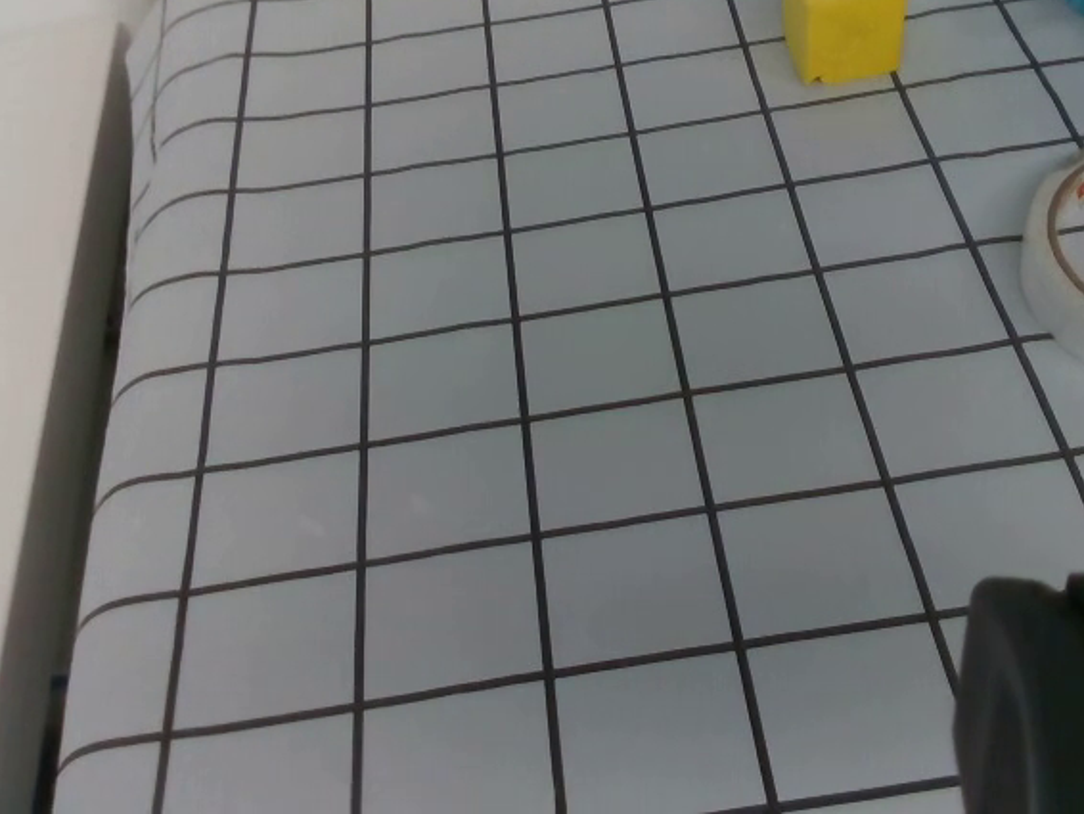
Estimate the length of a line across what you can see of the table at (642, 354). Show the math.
Real size ≈ 30.1 cm
Edges: (123, 354), (1065, 354)
Size in the image = 1065 - 123 = 942 px
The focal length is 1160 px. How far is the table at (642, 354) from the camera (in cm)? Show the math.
Depth = focal length * real size / size in the image = 1160 * 30.1 / 942 = 37.1 cm
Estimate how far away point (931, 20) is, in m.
0.458
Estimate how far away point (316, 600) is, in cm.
32.1
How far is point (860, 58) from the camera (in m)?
0.432
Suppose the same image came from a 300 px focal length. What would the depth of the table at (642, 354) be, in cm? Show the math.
Depth = focal length * real size / size in the image = 300 * 30.1 / 942 = 9.6 cm
